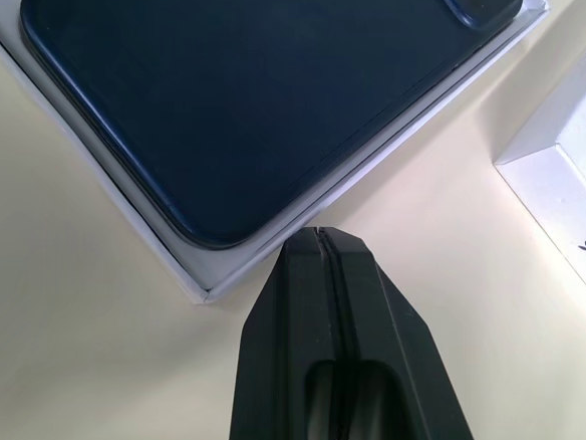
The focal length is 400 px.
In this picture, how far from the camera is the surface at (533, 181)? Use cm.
approximately 14.1 cm
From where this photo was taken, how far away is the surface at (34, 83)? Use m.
approximately 0.090 m
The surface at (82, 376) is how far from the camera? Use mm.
approximately 88 mm
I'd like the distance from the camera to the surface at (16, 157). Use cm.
approximately 8.8 cm
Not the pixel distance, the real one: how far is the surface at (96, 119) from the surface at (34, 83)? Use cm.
approximately 1.8 cm
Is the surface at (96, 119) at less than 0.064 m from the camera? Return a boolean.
false
